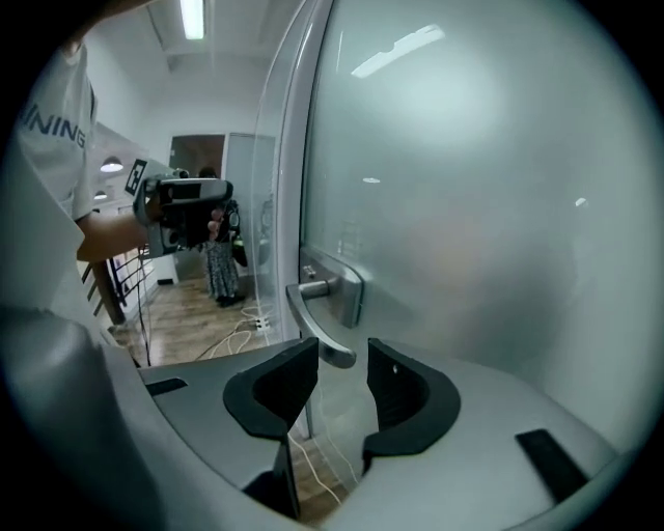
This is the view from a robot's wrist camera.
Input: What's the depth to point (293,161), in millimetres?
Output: 234
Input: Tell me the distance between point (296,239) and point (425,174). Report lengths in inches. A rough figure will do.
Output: 9
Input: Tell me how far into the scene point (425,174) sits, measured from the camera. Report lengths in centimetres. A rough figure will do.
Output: 9
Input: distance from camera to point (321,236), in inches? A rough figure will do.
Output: 9
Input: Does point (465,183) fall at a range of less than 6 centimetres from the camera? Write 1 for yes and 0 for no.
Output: 0
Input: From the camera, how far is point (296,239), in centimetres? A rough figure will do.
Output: 27
